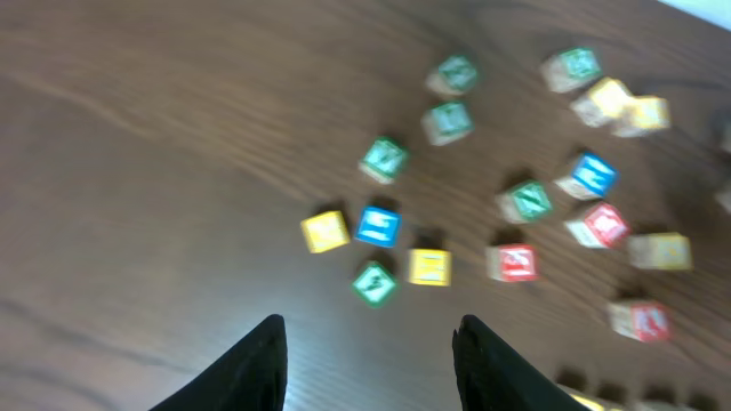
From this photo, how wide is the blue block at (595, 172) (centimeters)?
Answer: 3.7
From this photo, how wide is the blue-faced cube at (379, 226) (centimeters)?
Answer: 3.4
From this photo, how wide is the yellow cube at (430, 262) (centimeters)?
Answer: 3.5
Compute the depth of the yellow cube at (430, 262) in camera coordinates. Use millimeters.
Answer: 326
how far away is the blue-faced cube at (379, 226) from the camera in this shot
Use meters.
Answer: 0.326
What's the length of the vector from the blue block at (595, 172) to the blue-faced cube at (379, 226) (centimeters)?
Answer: 20.7
